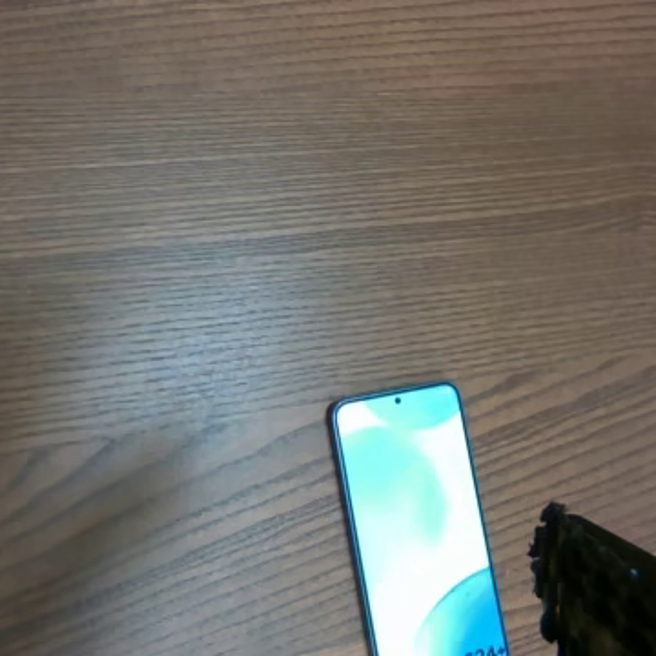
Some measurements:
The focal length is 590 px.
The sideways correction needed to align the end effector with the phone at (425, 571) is 0.085 m right.
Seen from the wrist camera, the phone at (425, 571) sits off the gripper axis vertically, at 0.175 m down.
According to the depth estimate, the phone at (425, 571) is 0.306 m from the camera.
